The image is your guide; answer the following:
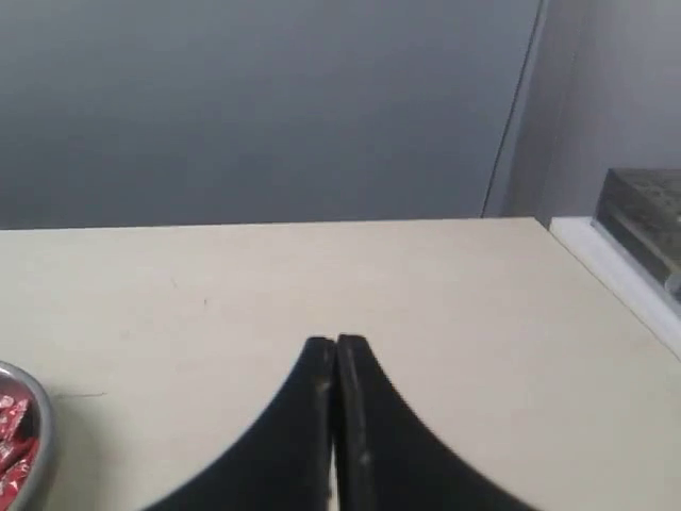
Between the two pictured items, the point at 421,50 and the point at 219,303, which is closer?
the point at 219,303

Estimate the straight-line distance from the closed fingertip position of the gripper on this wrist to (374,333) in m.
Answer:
0.391

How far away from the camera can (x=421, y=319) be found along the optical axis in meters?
0.522

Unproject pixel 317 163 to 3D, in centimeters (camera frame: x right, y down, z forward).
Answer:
(-3.8, -12.2, 91.9)

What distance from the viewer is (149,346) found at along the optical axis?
0.483 m

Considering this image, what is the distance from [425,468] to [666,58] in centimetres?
82.0

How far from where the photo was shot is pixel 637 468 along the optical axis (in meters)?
0.376

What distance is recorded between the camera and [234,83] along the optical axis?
84.2cm

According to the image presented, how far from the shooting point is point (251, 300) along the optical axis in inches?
21.49

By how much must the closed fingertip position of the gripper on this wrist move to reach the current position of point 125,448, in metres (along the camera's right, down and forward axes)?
(-0.155, 0.126, 0.266)

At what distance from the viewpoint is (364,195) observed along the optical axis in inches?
37.81

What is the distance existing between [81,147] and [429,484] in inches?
36.08

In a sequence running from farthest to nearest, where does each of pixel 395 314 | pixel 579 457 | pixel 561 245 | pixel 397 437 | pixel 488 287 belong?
pixel 561 245, pixel 488 287, pixel 395 314, pixel 579 457, pixel 397 437

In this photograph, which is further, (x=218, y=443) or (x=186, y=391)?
(x=186, y=391)

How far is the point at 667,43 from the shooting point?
0.709 meters

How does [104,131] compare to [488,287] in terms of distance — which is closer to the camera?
[488,287]

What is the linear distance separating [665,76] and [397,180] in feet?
1.405

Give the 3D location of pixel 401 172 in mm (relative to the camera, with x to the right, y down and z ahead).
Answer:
(114, -108, 950)

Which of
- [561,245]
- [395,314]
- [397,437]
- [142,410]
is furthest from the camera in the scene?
[561,245]

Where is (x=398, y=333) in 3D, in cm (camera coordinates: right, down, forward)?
(5.7, 9.7, 50.4)

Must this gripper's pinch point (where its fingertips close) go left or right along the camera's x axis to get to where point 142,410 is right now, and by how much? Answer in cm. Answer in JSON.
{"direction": "left", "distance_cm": 15.5}

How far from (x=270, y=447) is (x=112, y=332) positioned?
476 mm

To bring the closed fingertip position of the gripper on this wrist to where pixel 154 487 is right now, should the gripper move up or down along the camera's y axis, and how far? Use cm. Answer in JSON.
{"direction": "down", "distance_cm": 14.1}

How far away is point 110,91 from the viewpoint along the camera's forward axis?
0.826 meters

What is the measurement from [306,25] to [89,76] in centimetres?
34.4

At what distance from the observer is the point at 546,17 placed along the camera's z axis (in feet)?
2.814

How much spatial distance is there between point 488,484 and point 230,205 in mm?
899
